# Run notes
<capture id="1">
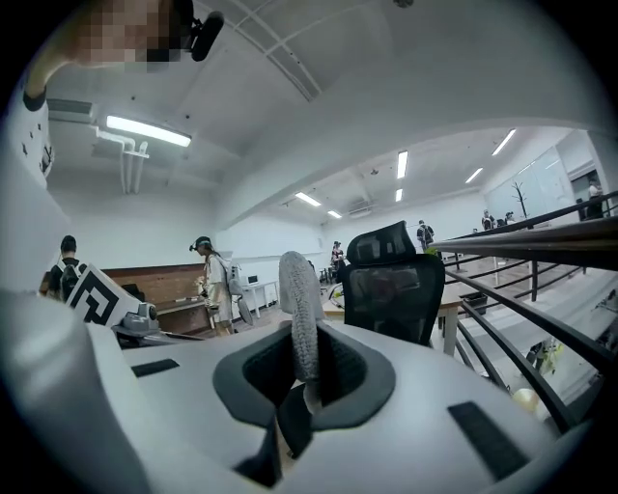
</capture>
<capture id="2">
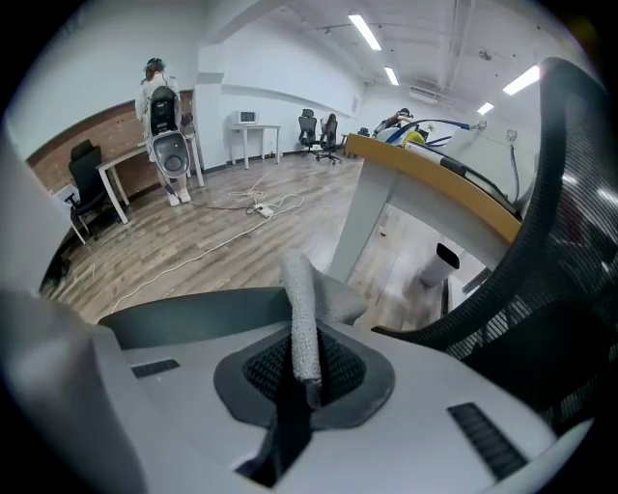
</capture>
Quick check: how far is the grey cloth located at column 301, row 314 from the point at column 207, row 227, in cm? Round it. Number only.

137

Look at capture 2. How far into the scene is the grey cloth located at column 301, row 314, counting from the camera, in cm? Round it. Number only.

9

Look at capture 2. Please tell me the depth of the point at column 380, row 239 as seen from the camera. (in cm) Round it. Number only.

125

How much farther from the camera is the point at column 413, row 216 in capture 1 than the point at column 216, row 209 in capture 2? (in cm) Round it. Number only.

333

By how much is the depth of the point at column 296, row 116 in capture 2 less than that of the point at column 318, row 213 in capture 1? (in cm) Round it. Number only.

288

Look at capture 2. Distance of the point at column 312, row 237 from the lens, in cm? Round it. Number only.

116

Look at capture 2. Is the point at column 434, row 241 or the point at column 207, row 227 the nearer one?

point at column 207, row 227

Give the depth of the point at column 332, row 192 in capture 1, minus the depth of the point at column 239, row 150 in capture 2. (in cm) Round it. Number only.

233

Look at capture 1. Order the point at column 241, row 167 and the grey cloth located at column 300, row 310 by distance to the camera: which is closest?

grey cloth located at column 300, row 310

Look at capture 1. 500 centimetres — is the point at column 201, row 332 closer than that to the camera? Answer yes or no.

Yes

